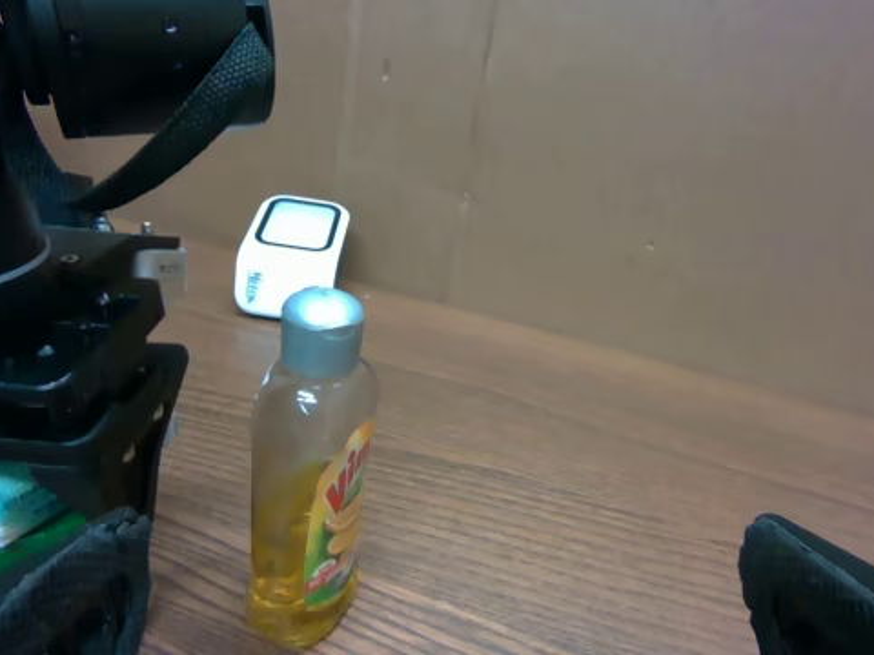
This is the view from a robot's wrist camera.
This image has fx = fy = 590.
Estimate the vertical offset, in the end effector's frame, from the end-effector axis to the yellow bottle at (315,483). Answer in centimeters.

Go 7.9 centimeters down.

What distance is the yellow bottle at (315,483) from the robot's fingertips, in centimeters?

14.7 centimeters in a straight line.

